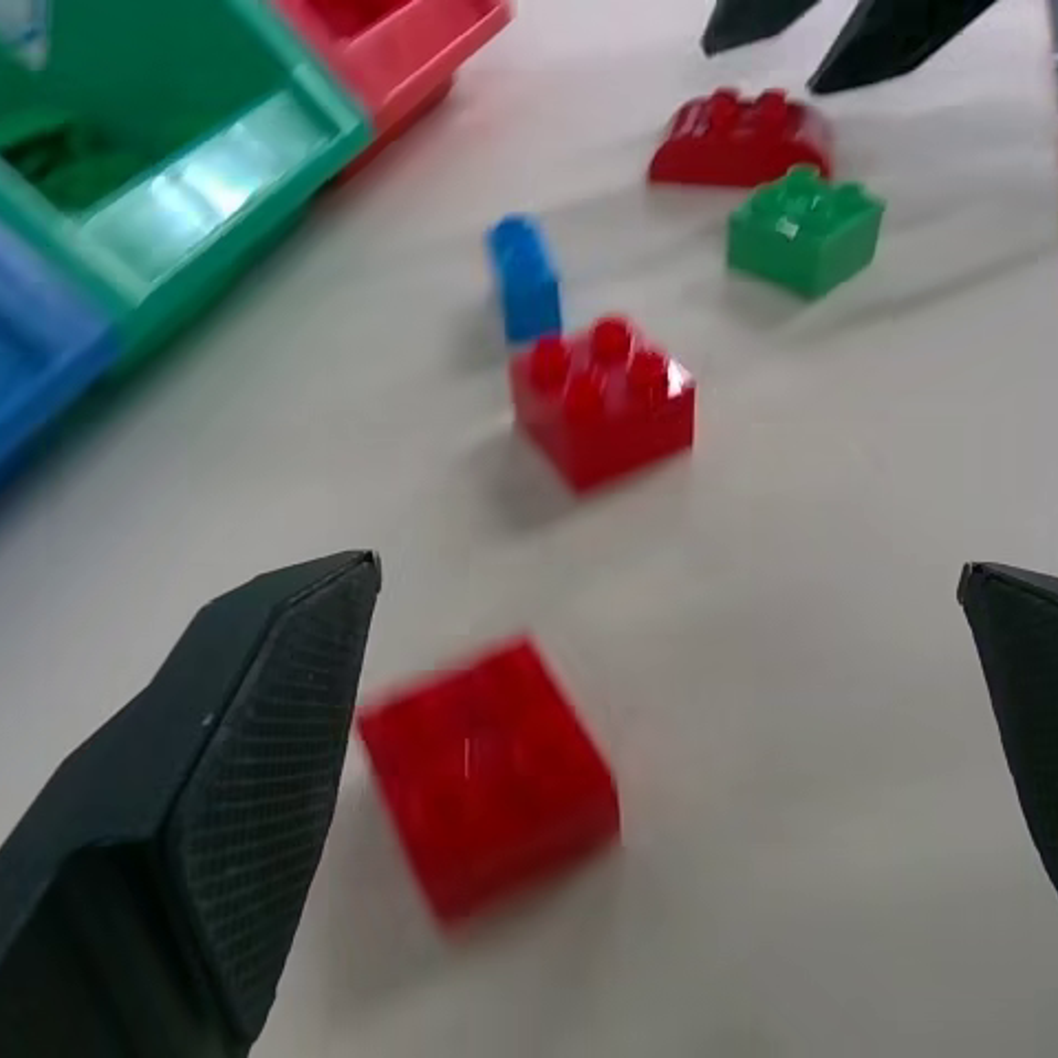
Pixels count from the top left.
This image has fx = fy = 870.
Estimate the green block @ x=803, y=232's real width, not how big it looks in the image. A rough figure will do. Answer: 4 cm.
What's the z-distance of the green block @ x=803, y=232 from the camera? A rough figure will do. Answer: 24 cm.
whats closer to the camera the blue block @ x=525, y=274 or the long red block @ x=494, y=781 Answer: The long red block.
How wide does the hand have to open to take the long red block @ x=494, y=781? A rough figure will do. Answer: 3 cm.
